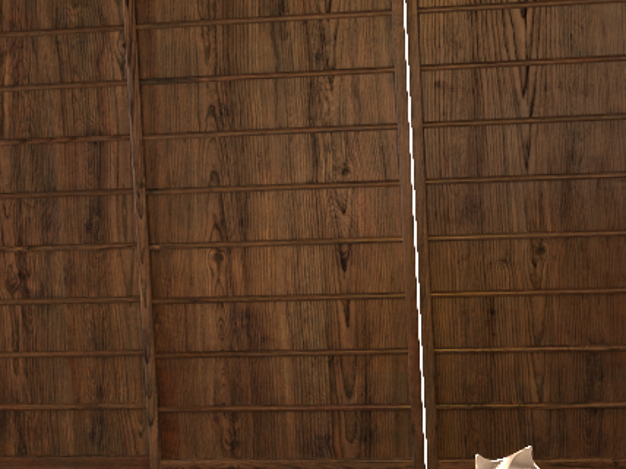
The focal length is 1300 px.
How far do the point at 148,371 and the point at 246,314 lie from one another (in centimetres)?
40

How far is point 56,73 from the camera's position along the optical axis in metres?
4.52

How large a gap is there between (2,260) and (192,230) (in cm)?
72

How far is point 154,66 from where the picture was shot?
4437 millimetres

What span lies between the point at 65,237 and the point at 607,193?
188cm

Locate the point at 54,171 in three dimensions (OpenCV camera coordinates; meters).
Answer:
(-0.92, -0.22, 4.57)

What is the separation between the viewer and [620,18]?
4.26 m

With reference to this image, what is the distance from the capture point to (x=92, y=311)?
463 centimetres

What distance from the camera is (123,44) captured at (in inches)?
176

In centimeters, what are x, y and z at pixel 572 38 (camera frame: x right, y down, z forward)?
(85, -65, 428)

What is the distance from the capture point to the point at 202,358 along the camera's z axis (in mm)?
4572

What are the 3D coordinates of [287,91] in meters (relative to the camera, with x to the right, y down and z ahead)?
(-0.09, -0.49, 4.40)

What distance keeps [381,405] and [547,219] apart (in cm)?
85

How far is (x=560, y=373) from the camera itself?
4456 mm

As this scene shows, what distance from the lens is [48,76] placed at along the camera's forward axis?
4.52 meters

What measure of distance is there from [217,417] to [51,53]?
1.41 metres

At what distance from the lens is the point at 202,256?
452cm

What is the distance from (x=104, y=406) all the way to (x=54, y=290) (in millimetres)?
452
